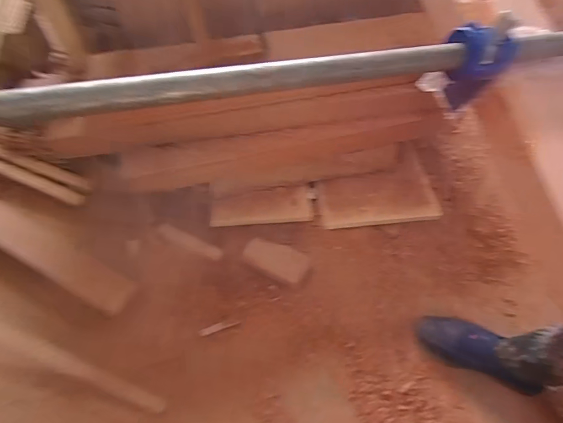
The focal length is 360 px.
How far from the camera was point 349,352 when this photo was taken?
2.516ft

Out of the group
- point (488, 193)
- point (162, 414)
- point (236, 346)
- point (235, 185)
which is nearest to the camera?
point (162, 414)

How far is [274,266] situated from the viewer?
846 millimetres

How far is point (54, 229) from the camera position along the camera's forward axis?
89.1 centimetres

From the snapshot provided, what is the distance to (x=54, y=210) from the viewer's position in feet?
3.01

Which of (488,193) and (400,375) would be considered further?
(488,193)

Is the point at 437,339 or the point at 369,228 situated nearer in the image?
the point at 437,339

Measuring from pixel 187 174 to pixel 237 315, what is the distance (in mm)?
337

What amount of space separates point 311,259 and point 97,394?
525 millimetres

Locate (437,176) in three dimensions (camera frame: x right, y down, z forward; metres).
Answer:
(0.437, -0.098, 1.015)

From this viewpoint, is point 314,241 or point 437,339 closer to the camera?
point 437,339

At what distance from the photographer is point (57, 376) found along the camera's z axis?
2.436 feet

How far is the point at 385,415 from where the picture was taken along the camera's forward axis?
2.299ft

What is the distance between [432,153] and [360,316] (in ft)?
1.76

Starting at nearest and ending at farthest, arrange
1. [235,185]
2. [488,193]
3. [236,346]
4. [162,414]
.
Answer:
[162,414], [236,346], [235,185], [488,193]

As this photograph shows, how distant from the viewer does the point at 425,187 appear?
949 millimetres

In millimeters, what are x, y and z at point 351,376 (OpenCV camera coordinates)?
(143, 337, 742)

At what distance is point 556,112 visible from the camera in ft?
1.33

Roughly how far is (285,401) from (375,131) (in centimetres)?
63.4

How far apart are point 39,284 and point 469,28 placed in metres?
0.94

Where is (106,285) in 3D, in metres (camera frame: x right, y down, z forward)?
(-0.408, 0.173, 0.844)

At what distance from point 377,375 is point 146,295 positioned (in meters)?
0.54

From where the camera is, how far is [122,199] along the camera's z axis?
0.94 m
